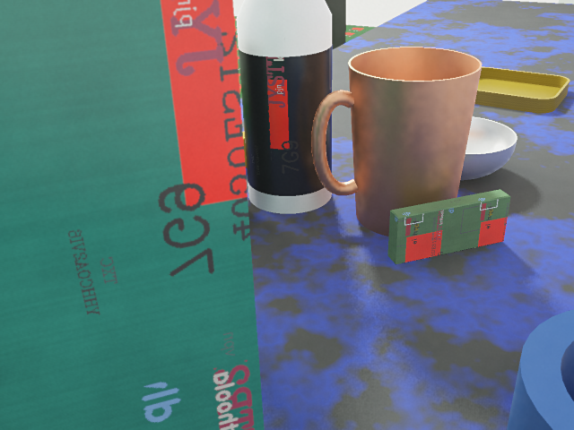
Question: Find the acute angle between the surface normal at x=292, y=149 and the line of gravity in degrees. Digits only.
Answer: 90

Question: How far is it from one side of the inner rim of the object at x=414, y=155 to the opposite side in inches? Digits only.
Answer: 3.3

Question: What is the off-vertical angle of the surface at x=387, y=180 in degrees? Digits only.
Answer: 4

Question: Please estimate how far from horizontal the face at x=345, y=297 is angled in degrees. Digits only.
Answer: 0

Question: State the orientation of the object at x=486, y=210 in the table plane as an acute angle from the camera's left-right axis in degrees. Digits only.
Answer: 18

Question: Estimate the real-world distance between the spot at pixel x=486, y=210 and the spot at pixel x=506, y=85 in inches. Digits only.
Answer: 14.9

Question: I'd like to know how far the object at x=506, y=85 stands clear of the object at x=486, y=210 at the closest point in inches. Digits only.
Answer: 10.8

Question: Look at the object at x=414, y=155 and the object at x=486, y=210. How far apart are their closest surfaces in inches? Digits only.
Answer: 0.4

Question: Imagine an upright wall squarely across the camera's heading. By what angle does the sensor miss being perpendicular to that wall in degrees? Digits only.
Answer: 61

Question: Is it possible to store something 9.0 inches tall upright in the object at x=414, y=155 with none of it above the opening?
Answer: Nope

